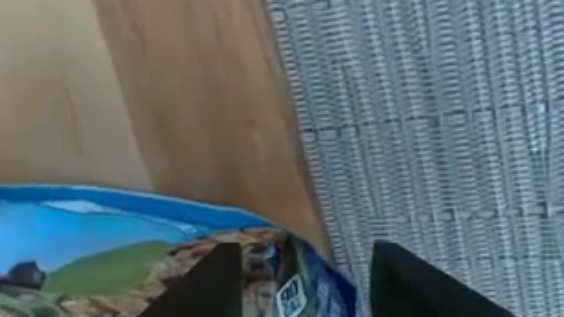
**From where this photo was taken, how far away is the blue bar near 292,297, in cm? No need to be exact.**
12 centimetres

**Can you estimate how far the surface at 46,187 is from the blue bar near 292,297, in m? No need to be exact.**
0.06 metres

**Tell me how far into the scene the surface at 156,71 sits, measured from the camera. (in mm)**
123 millimetres

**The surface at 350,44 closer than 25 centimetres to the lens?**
yes

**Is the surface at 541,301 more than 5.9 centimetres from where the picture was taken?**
yes

